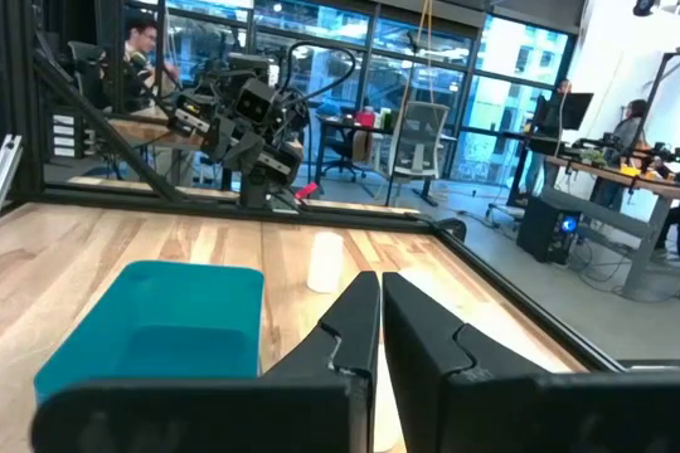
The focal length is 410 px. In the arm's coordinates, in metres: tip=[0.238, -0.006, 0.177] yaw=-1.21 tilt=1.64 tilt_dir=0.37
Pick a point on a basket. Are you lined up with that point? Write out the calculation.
Basket: pixel (155, 334)
Spot straight below the gripper: below the image
Gap right in the image ≈ -0.173 m
Gap up in the image ≈ 0.245 m
Image right, in the arm's axes = (cos(yaw), sin(yaw)) = (cos(-1.21), sin(-1.21)) = (0.353, -0.936)
Image up, in the arm's axes = (-sin(yaw), cos(yaw)) = (0.936, 0.353)
Move = gap right * image right + gap up * image up = -0.173 * (0.353, -0.936) + 0.245 * (0.936, 0.353) = (0.168, 0.248) m
New position = tip + move = (0.238, -0.006) + (0.168, 0.248) = (0.406, 0.242) m
Length of the move = sqrt(0.168^2 + 0.248^2) = 0.300 m
Lined up (within 0.02 m)? 0.300 >= 0.02, so no
